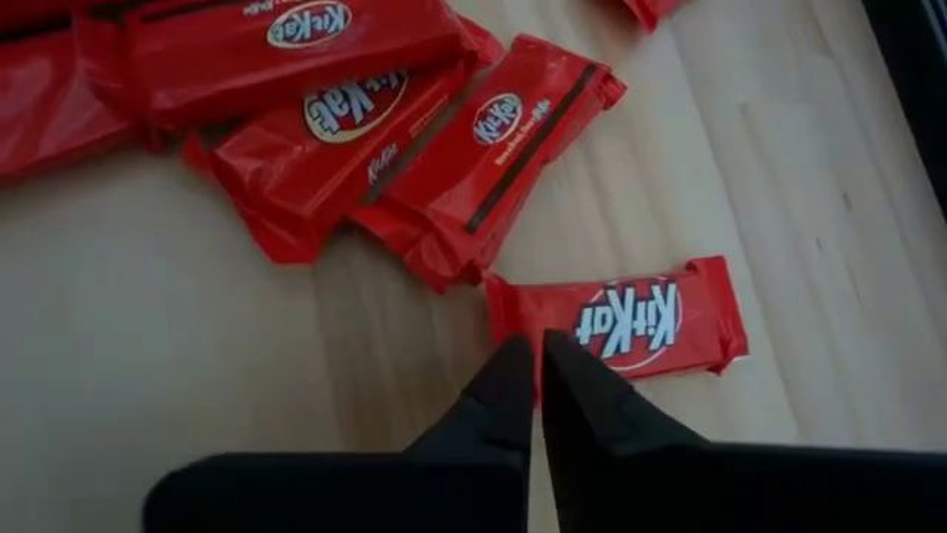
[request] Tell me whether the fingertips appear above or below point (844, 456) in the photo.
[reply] above
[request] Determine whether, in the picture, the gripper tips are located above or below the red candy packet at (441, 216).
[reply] below
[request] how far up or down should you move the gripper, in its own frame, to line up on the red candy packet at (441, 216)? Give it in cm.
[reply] 3 cm up
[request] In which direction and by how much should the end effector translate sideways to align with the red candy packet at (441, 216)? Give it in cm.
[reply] 2 cm left
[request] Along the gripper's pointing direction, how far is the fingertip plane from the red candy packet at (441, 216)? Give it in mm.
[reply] around 17 mm
